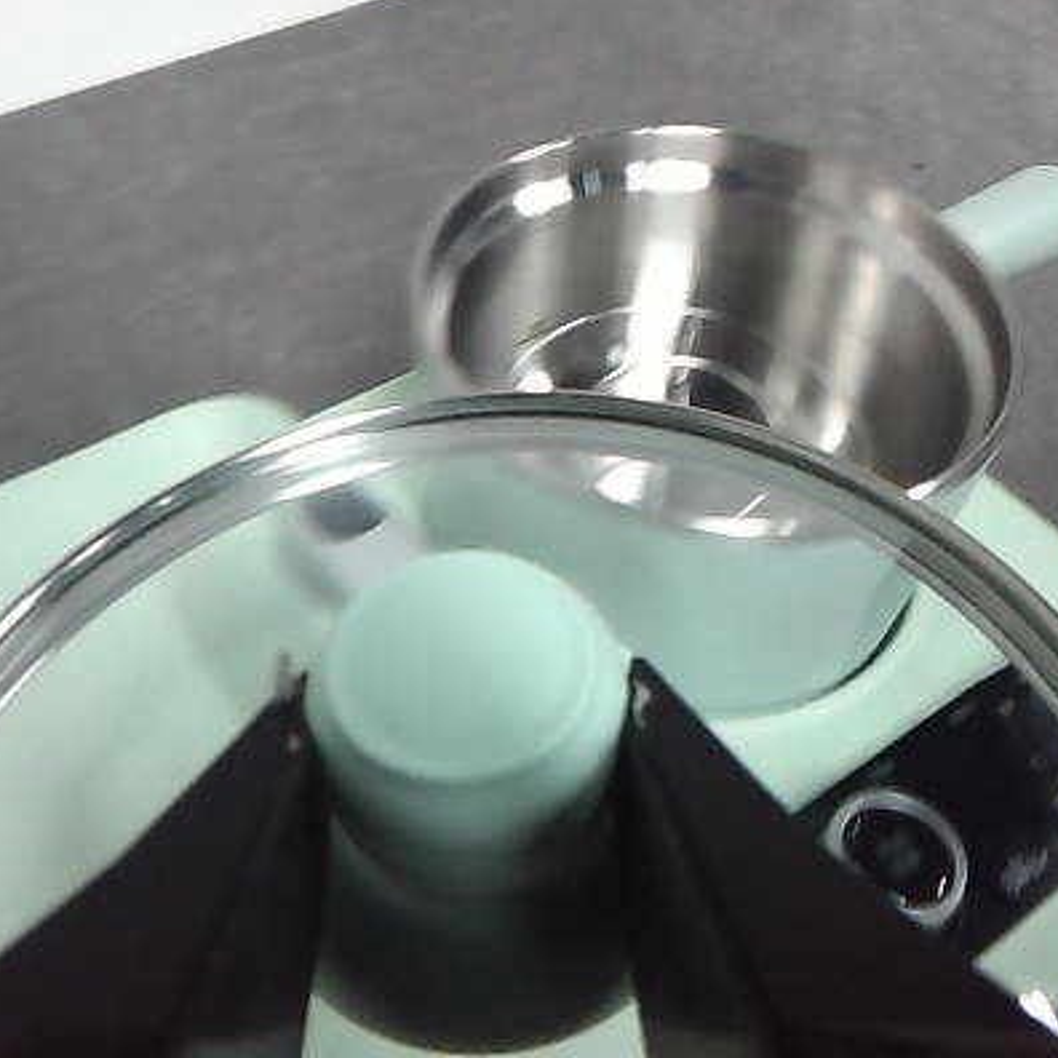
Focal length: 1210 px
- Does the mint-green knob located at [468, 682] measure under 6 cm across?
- Yes.
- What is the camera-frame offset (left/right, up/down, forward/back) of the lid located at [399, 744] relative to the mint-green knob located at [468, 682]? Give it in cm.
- Left by 0.6 cm, down by 0.4 cm, back by 0.5 cm.
